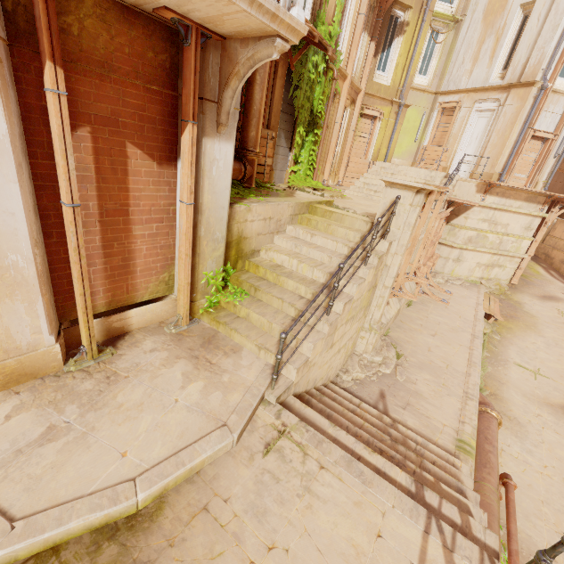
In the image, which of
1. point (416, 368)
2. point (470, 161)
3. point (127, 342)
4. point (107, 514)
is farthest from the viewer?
point (470, 161)

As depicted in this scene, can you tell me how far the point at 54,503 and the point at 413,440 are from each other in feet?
18.0

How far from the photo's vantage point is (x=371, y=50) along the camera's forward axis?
13.6 metres

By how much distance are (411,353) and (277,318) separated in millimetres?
5354

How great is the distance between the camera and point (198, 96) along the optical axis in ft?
13.0

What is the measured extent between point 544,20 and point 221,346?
20.8 metres

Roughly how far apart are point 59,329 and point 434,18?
78.1 ft

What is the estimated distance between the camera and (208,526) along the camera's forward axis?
2.73 metres

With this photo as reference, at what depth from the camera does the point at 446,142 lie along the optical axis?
17856mm

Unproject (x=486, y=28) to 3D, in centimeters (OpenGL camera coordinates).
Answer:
(1122, 1390, -1565)

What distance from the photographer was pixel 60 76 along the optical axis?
2705mm

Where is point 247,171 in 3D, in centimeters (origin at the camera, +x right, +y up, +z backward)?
(-90, 287, -741)

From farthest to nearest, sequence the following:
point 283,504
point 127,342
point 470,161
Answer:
point 470,161 > point 127,342 > point 283,504

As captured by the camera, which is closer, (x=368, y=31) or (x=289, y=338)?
(x=289, y=338)

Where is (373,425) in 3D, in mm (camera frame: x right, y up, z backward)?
(1711, -2673, -5310)

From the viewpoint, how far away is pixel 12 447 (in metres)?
2.89

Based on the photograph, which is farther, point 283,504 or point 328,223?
point 328,223

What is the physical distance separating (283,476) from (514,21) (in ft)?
74.0

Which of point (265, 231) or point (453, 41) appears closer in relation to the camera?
point (265, 231)

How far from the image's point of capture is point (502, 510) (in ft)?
21.1

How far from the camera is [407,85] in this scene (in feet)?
49.5

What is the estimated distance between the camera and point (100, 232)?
3.97 m

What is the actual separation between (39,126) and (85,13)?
1.28m
